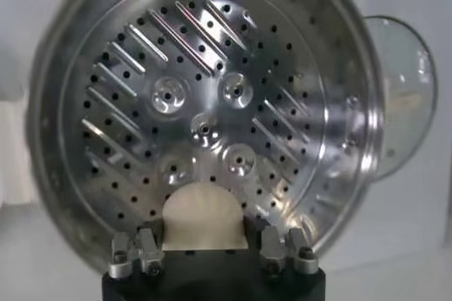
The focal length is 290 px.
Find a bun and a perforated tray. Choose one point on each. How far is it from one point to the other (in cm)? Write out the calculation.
Bun: at (204, 218), depth ≈ 22.0 cm
Perforated tray: at (204, 122), depth ≈ 29.2 cm
Offset across the image ≈ 8.5 cm
Depth offset = 29.2 − 22.0 = 7.2 cm
Straight-line distance = √(offset across the image² + depth offset²) = √(8.5² + 7.2²) = 11.1 cm
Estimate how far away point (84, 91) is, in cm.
26.5
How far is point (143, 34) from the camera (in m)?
0.266
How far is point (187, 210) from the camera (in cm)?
22.5
